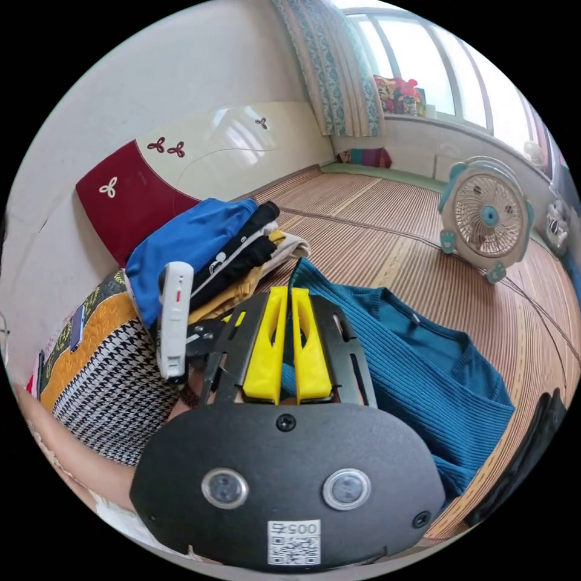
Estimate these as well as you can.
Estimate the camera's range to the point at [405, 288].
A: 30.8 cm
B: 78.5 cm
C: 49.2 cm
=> A
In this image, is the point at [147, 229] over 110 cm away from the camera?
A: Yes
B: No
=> B
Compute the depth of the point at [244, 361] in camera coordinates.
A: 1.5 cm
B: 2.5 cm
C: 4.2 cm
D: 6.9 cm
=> D
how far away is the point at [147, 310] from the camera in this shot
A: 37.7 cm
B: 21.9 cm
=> B
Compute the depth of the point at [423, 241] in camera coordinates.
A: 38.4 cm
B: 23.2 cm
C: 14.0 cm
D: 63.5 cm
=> A
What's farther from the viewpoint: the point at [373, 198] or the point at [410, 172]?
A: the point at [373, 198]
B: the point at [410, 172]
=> B
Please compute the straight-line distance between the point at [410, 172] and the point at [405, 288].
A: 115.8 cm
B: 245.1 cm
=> A
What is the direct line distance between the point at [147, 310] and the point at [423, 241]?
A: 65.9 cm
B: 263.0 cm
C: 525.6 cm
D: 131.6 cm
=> A
